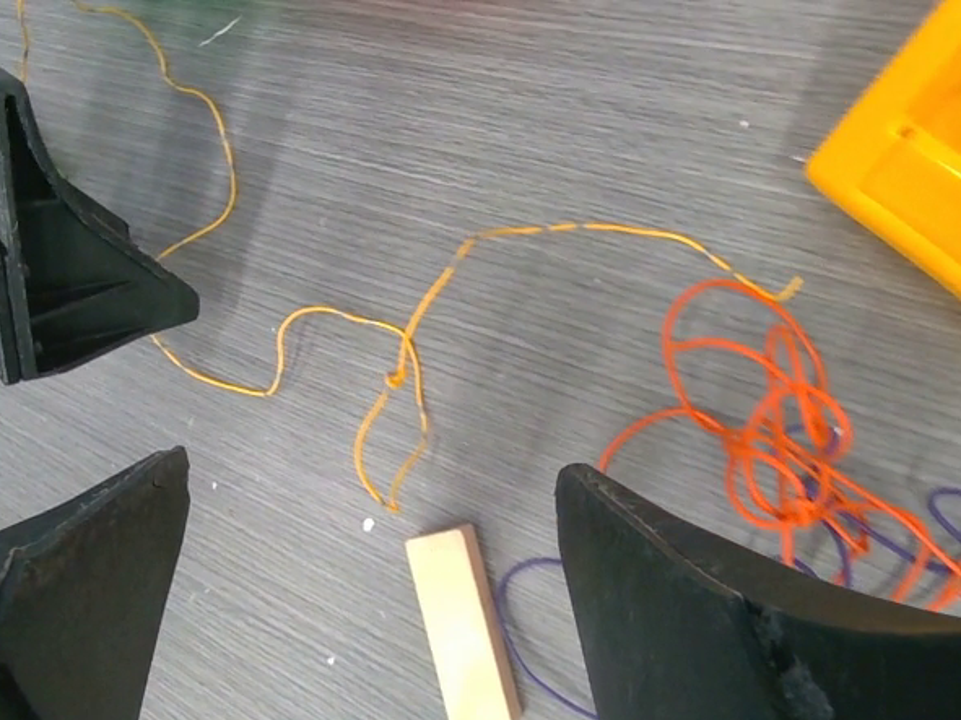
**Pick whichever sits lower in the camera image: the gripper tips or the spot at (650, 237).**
The gripper tips.

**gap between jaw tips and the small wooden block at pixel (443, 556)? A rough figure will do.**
Roughly 128 mm.

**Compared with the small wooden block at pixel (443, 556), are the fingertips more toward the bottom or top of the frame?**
Top.

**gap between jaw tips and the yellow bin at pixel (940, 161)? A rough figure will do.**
Roughly 169 mm.

